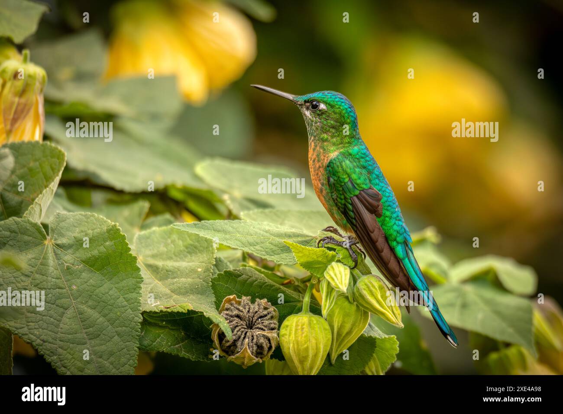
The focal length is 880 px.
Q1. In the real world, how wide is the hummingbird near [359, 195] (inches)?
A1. Approximately 1.2 in.

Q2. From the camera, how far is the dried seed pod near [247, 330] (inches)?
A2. Approximately 10.9 in.

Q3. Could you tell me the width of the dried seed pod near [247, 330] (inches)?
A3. Approximately 0.9 in.

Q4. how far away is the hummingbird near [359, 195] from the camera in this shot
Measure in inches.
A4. Approximately 11.4 in.

